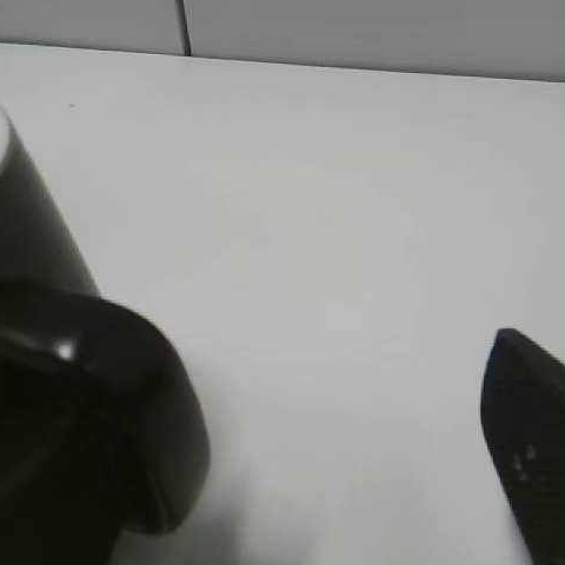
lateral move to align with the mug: 37 mm left
